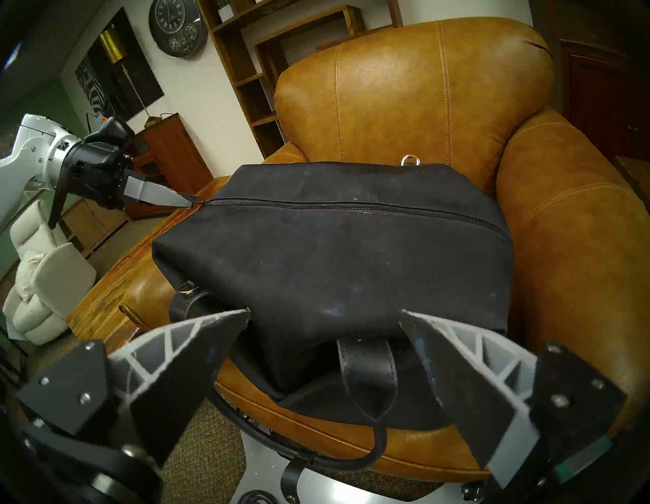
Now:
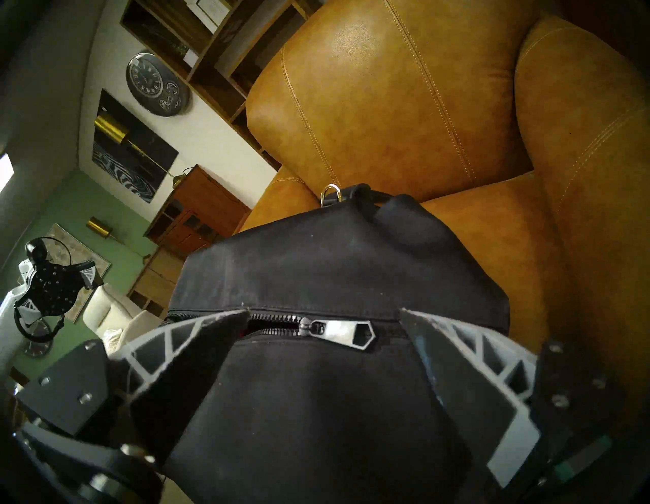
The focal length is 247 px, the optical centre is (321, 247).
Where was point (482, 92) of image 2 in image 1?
[481, 147]
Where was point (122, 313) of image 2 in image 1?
[48, 238]
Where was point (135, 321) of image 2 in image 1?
[59, 251]
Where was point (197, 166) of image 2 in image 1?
[177, 114]
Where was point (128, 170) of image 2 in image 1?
[104, 93]
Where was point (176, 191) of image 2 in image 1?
[147, 131]
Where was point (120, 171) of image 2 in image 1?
[96, 92]
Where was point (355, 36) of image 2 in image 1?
[407, 67]
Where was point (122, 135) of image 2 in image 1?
[119, 57]
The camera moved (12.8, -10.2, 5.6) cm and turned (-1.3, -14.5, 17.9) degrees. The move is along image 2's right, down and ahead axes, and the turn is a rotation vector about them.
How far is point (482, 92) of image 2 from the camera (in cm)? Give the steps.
Same point in image 1: (481, 147)
Lens distortion: too large to triangulate
Depth ~ 37.5 cm
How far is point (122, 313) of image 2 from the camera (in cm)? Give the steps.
Same point in image 1: (48, 238)
Lens distortion: too large to triangulate
Depth ~ 211.8 cm
